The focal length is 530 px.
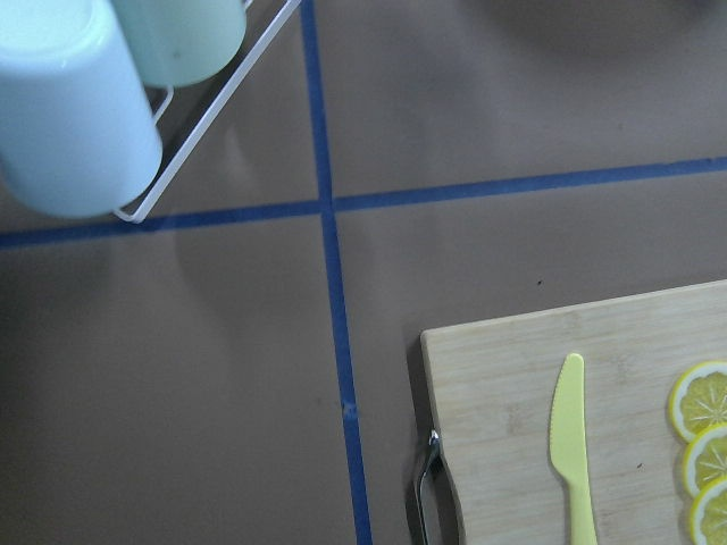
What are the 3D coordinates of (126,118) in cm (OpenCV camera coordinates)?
(-10.3, -6.8, 22.8)

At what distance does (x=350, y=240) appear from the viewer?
1.151ft

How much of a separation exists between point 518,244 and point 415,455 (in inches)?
6.14

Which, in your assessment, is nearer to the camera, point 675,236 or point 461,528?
point 461,528

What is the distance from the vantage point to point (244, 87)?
0.352 meters

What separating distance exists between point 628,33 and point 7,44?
0.370 meters

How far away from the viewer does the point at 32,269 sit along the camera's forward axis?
1.115 ft

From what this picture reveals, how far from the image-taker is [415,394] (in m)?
0.347

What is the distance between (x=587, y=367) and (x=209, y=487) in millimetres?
255

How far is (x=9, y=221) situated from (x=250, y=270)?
15.8 centimetres

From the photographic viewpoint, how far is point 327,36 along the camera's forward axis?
35.7 cm

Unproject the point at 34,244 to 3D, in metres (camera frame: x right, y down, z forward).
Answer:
(-0.213, -0.020, 0.340)

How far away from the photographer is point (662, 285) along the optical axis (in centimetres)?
35.9

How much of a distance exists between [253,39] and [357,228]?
0.473 ft

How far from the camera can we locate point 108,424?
337mm

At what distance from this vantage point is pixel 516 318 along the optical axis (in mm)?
343

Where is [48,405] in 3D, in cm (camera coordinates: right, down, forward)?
(-20.1, 8.3, 33.6)

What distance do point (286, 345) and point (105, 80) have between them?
192mm

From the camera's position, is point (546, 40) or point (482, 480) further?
point (546, 40)

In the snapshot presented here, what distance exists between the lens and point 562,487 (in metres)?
0.336
